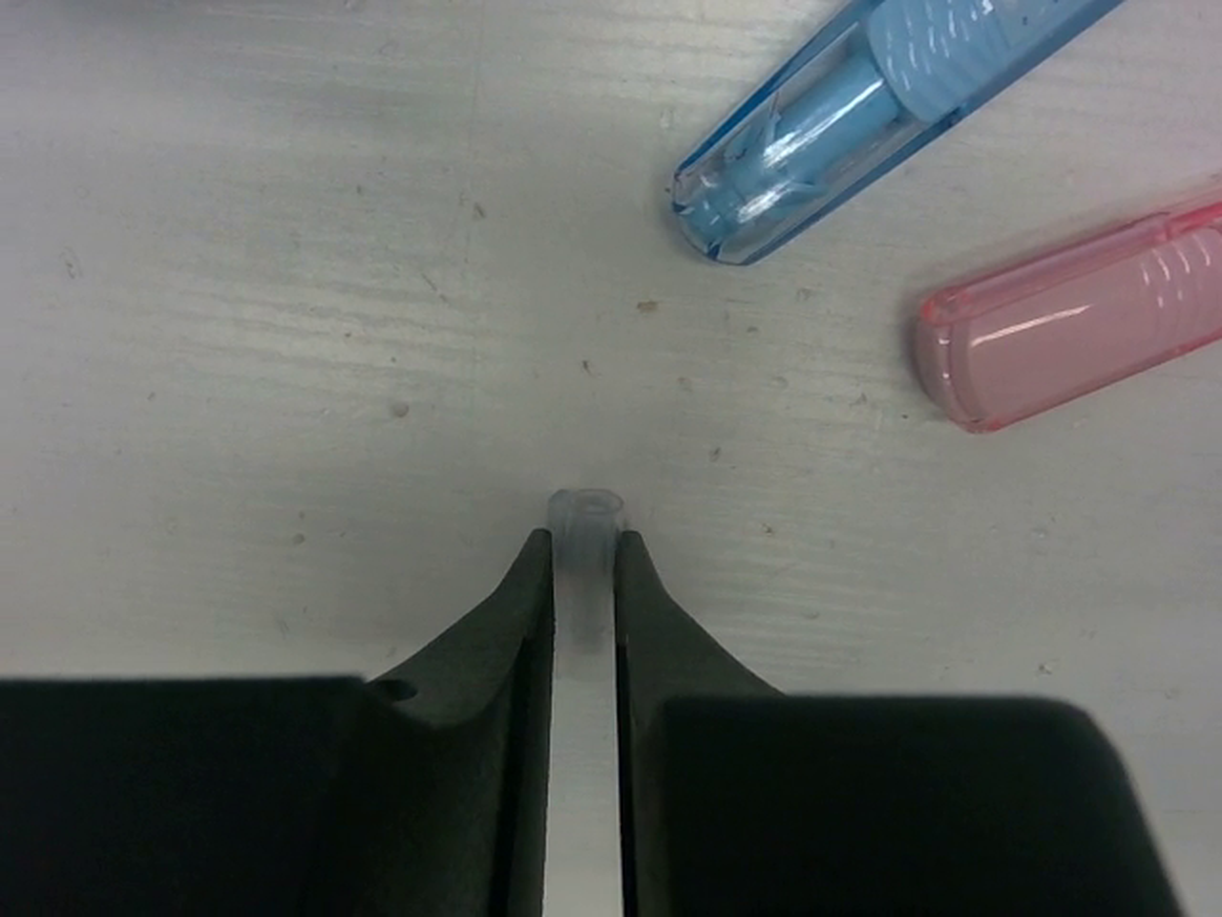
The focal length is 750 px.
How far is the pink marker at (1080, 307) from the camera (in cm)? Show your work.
True span ≈ 2.6 cm
Endpoints: (1058, 249), (1111, 384)
Span in pixels = √((1111 − 1058)² + (384 − 249)²) = 145 px
Depth = focal length × true span / span in pixels = 750 × 2.6 / 145 = 13.4 cm
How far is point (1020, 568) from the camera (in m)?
0.156
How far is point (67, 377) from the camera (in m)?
0.137
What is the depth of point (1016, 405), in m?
0.129
